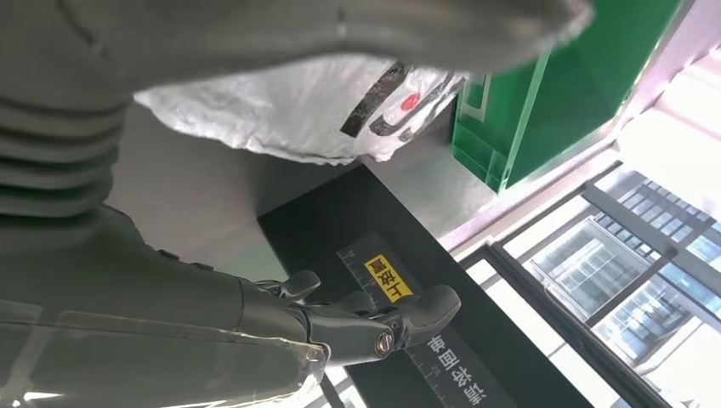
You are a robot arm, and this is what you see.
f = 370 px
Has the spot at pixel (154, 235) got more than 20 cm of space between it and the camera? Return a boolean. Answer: true
